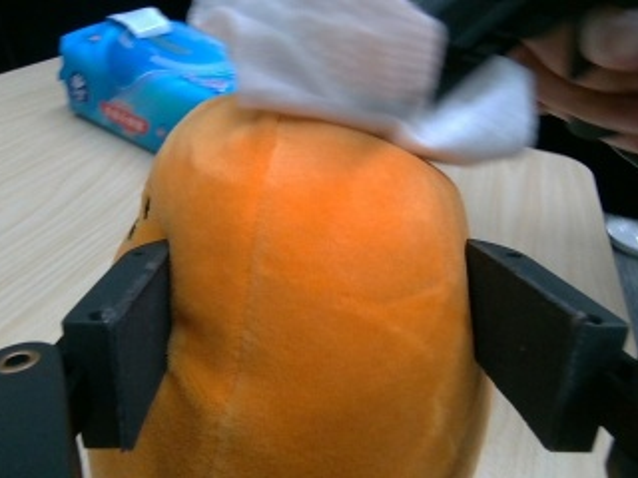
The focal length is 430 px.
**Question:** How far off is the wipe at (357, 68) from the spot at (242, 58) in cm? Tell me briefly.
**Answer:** Approximately 2.6 cm.

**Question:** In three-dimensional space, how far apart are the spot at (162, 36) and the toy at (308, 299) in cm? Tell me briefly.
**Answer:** approx 35.2 cm

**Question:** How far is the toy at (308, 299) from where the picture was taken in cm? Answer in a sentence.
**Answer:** Its depth is about 7.6 cm.

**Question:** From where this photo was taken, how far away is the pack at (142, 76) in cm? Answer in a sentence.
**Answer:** It's about 30.3 cm away.

